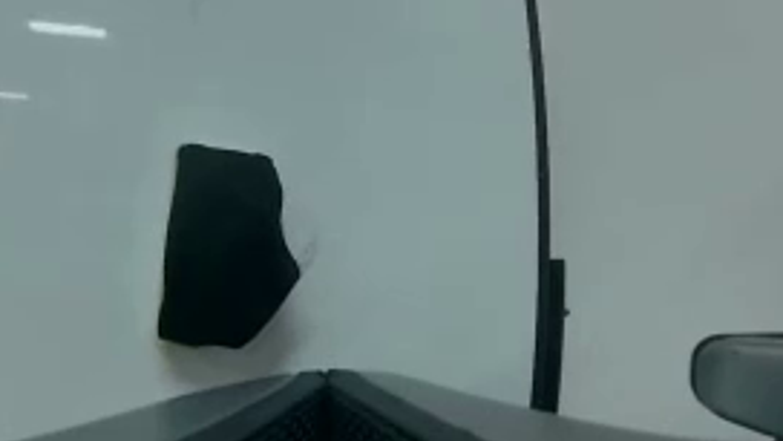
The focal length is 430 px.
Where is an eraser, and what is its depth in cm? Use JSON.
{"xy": [225, 249], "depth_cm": 22.7}
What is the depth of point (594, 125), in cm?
91.6
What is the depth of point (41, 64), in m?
0.214
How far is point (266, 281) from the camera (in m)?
0.234
